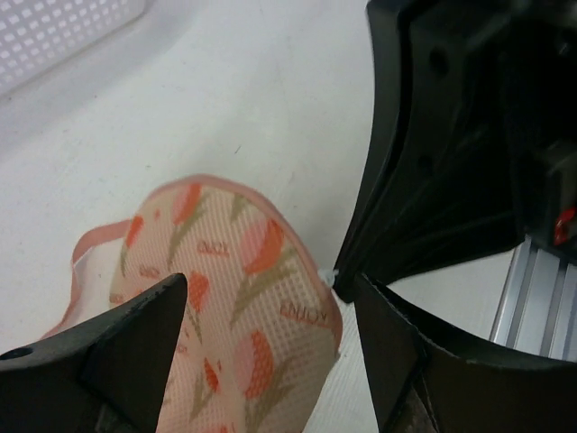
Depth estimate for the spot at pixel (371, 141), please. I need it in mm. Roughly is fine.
~139mm.
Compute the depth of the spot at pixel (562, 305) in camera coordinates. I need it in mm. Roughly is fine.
~312mm.
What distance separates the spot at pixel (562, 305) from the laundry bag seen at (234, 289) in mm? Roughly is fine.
~307mm.
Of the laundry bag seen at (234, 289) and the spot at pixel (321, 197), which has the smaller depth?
The laundry bag seen at (234, 289).
